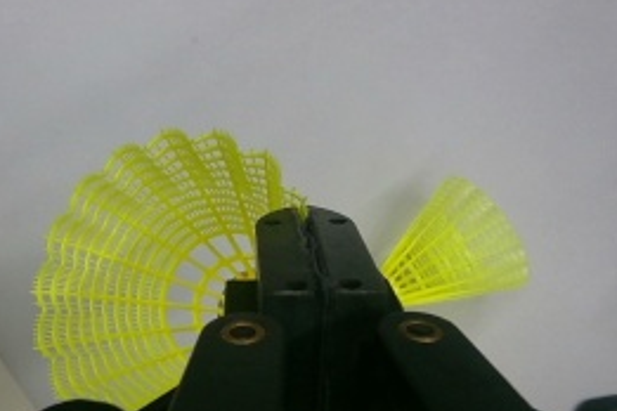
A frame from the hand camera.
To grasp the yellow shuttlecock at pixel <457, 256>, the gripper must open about 5.7 centimeters.
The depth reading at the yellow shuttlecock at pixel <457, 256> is 23.8 centimeters.
